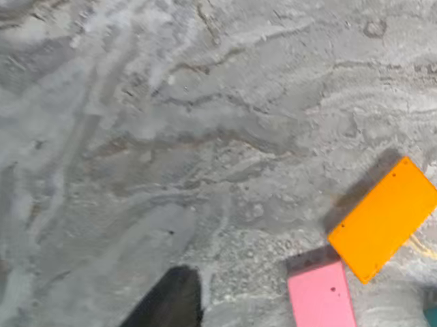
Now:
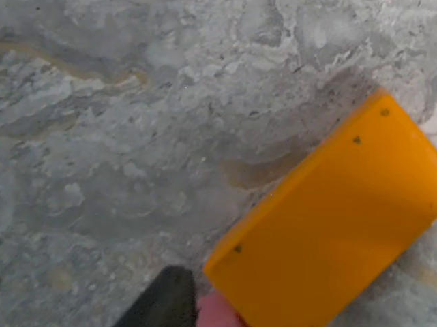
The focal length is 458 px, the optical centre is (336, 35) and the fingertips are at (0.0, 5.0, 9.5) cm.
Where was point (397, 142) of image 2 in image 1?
[414, 177]
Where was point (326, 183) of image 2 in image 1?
[383, 196]
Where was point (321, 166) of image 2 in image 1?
[380, 188]
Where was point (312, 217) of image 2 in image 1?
[376, 211]
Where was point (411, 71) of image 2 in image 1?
[415, 149]
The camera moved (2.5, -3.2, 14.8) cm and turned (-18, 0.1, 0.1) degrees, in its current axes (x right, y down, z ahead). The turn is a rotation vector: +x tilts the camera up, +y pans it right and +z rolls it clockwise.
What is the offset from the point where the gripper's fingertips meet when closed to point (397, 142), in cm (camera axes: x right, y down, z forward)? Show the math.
In image 1: (414, 177)
Lens distortion: small, but non-square pixels can throw off triangulation
Estimated depth ≈ 10.5 cm
Right of the camera ≈ 1.4 cm
Down from the camera ≈ 2.3 cm
Offset = (right, down, depth) − fingertips = (1.4, 2.3, 10.5) − (0.0, 5.0, 9.5) = (1.4, -2.7, 1.0) cm
Between the fingers? no
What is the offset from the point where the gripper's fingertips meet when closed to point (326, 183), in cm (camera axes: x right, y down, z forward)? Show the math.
In image 1: (383, 196)
Lens distortion: small, but non-square pixels can throw off triangulation
Estimated depth ≈ 10.5 cm
Right of the camera ≈ -0.2 cm
Down from the camera ≈ 3.2 cm
Offset = (right, down, depth) − fingertips = (-0.2, 3.2, 10.5) − (0.0, 5.0, 9.5) = (-0.2, -1.8, 1.0) cm
Between the fingers? no
